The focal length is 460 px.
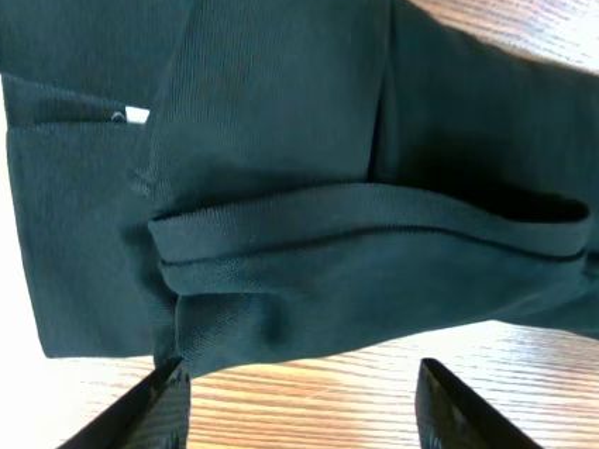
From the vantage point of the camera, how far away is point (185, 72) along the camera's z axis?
0.147 meters

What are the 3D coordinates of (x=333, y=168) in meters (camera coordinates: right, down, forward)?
(0.012, -0.021, 0.167)

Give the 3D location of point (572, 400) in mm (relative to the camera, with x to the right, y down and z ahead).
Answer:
(177, 114, 292)

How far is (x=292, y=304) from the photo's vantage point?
185 mm

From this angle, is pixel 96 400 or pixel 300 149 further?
pixel 96 400

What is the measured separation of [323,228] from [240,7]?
0.080 meters

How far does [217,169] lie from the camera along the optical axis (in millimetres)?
161

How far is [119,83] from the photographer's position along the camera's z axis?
15.0cm

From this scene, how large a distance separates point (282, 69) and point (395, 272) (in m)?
0.093

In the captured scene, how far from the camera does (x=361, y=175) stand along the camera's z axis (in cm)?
17.2

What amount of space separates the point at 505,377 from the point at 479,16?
207mm

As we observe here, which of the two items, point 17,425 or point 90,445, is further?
point 17,425

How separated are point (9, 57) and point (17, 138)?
0.091 feet

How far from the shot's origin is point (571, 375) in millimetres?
279

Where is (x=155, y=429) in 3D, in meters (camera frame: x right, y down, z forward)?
(-0.023, 0.034, 0.075)

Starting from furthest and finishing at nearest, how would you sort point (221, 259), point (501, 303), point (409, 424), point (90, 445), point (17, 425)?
point (409, 424)
point (17, 425)
point (501, 303)
point (221, 259)
point (90, 445)

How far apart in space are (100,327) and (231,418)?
9.9 centimetres

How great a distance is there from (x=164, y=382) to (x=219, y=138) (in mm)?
95

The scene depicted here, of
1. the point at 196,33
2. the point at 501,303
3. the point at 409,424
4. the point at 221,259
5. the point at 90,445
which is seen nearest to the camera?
the point at 90,445

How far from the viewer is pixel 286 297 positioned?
0.181 meters

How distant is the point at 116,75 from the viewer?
149 millimetres

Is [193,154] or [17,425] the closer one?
[193,154]

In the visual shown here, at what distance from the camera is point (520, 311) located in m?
0.233
